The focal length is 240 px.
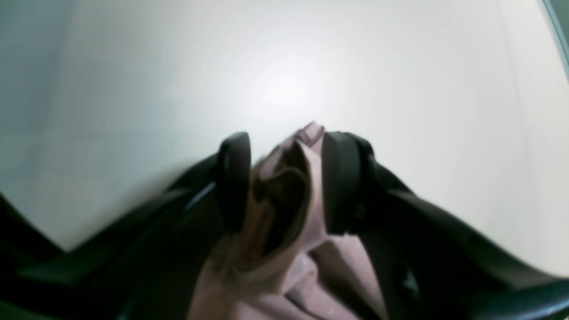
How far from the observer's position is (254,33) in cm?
15.7

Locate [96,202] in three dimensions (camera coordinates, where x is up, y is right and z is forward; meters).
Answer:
(-0.019, -0.094, 0.117)

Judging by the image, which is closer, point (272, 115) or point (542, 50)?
point (272, 115)

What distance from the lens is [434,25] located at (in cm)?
24.1

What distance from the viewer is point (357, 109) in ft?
0.623

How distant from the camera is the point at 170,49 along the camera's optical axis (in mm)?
135

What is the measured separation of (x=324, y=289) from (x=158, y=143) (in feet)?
0.448

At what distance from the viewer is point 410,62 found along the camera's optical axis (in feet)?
0.725

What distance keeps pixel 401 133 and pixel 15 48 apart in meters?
0.245

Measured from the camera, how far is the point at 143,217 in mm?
62

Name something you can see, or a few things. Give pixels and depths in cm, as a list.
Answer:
- t-shirt (285, 266): 12.3 cm

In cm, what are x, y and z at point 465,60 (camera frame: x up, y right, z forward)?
(11.2, 19.3, 26.1)

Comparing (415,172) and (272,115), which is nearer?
(272,115)

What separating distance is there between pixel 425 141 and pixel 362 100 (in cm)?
7.9

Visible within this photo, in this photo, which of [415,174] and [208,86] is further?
[415,174]

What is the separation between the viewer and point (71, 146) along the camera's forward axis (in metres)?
0.114

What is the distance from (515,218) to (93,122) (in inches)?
16.30

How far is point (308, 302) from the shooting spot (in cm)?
15.2
